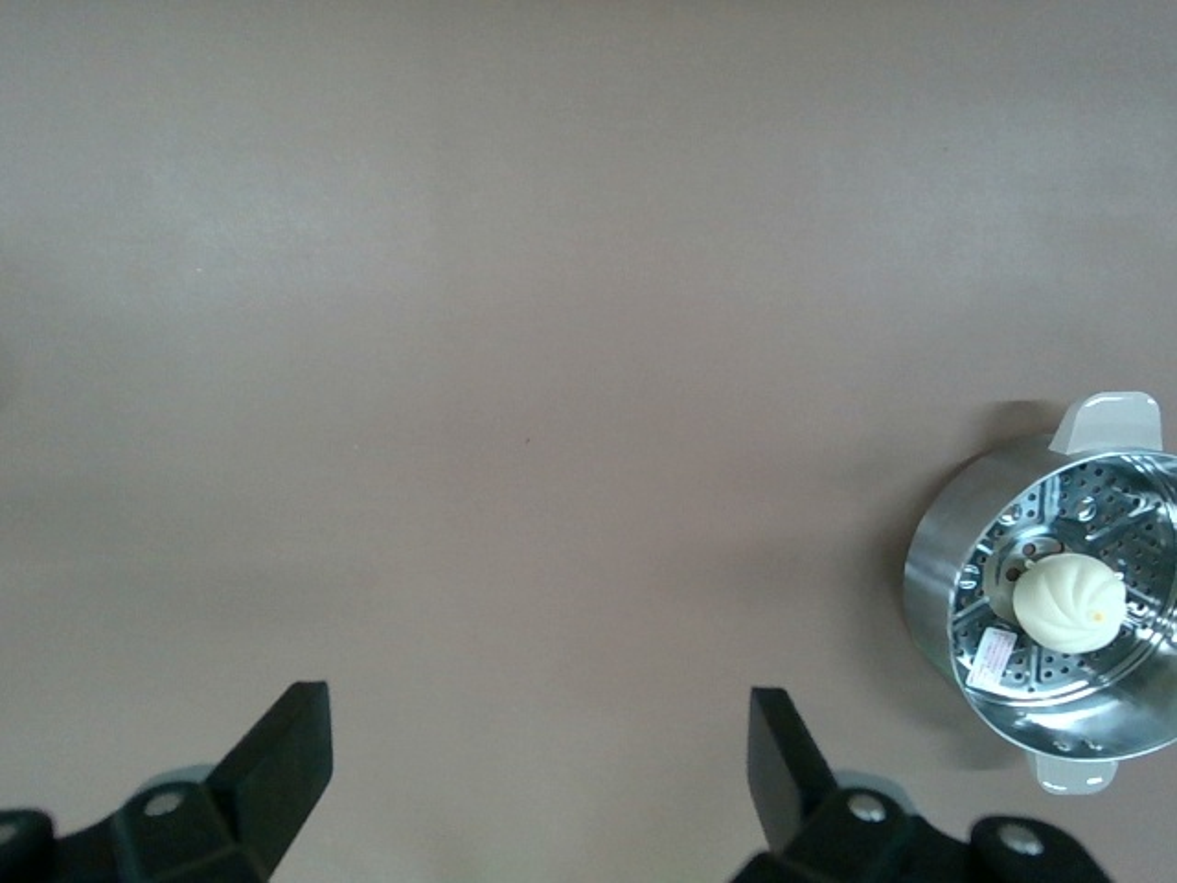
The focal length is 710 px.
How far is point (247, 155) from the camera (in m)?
0.516
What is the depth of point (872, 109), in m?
0.515
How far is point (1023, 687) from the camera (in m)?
0.605
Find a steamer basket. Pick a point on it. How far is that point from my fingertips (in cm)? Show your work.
Where the fingertips would meet: at (546, 703), depth ~ 16.4 cm
Steamer basket: at (1028, 677), depth ~ 60.4 cm
Ahead = object depth - fingertip depth = 60.4 - 16.4 = 44.0 cm
Right of the fingertips ~ 38.4 cm
Down from the fingertips ~ 14.0 cm
Straight-line distance = sqrt(ahead**2 + right**2 + down**2) = sqrt(44.0**2 + 38.4**2 + 14.0**2) = 60.1 cm
